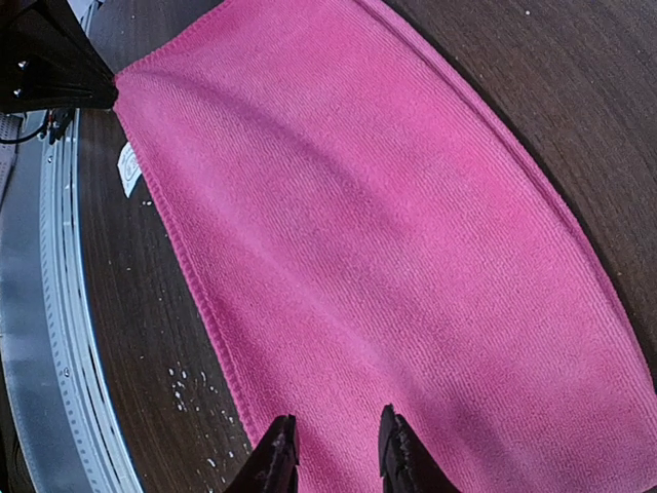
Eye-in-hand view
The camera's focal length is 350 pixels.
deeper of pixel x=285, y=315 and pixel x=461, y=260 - pixel x=285, y=315
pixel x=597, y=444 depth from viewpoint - 7.9 centimetres
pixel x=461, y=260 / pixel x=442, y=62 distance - 8.4 centimetres
